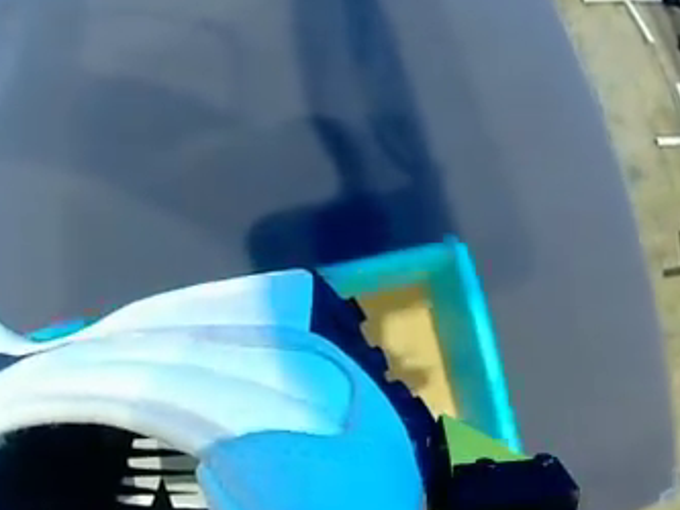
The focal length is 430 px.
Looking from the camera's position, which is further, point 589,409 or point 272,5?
point 272,5

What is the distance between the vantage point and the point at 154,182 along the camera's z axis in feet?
1.334

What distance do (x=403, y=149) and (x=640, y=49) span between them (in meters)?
1.496

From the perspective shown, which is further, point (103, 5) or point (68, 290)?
point (103, 5)

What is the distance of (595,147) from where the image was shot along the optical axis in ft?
1.269

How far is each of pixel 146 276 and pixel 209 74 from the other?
0.216 meters

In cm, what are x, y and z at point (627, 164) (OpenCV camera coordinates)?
(93.2, -30.4, 116.6)

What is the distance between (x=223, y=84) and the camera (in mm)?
415

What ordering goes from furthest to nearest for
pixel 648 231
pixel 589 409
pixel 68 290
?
pixel 648 231 → pixel 68 290 → pixel 589 409

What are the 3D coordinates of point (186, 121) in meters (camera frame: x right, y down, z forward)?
(-0.161, -0.135, 0.412)

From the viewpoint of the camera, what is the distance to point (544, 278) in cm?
37.4

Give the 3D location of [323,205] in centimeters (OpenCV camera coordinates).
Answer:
(-1.5, -4.5, 39.4)

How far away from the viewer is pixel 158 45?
42.7cm

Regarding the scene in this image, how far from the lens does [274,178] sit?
1.311 feet

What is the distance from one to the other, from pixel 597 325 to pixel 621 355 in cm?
4.6

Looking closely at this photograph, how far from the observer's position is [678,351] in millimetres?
1087

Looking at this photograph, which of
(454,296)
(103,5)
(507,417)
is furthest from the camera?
(103,5)

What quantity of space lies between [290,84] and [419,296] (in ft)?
0.798

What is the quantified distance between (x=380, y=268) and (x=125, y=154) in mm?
325

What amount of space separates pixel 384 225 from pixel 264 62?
0.214 m

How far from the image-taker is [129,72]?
1.395 ft

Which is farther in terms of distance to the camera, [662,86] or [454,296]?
[662,86]

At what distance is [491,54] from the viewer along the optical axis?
1.328 feet
